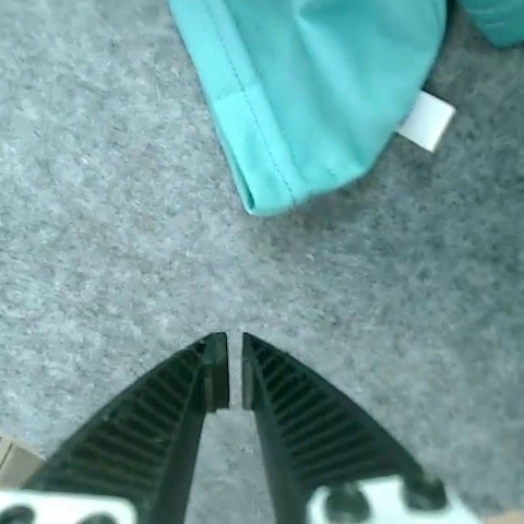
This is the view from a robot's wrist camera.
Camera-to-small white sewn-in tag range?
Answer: 14.5 cm
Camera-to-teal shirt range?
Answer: 15.0 cm
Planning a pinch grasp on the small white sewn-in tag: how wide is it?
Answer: 1.2 cm
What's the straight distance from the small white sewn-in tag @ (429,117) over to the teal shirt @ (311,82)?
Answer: 3.7 cm
